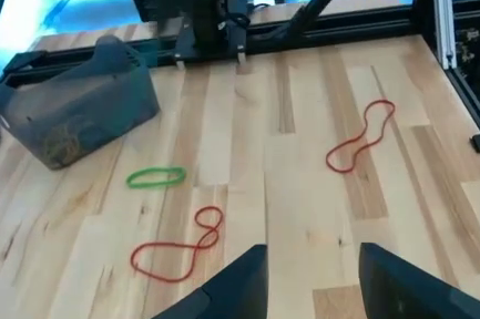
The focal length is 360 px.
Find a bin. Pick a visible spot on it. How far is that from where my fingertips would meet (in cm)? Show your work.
Where the fingertips would meet: at (317, 260), depth: about 11.0 cm
Bin: at (77, 100), depth: about 45.4 cm
Forward = object depth - fingertip depth = 45.4 - 11.0 = 34.4 cm
Right of the fingertips: about -27.3 cm
Down from the fingertips: about -14.4 cm
Straight-line distance = sqrt(forward^2 + right^2 + down^2) = sqrt(34.4^2 + (-27.3)^2 + (-14.4)^2) = 46.2 cm
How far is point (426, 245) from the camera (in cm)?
36.0
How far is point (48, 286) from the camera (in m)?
0.38
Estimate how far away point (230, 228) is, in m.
0.40
